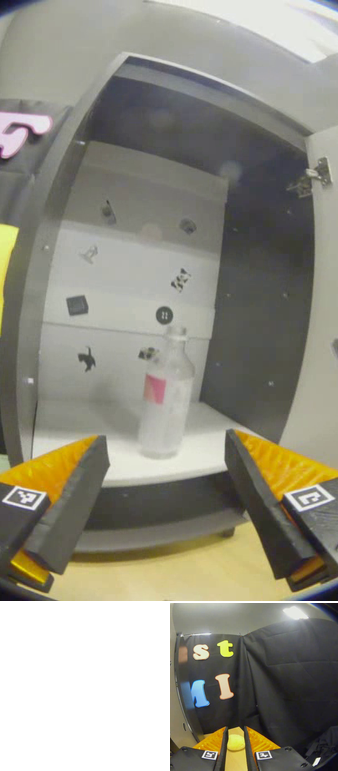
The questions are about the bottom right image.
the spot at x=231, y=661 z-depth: 43.5 centimeters
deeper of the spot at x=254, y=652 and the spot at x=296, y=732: the spot at x=254, y=652
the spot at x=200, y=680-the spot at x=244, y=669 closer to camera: the spot at x=200, y=680
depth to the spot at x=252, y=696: 46.1 centimeters
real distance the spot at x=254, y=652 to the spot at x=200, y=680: 31.3 centimeters
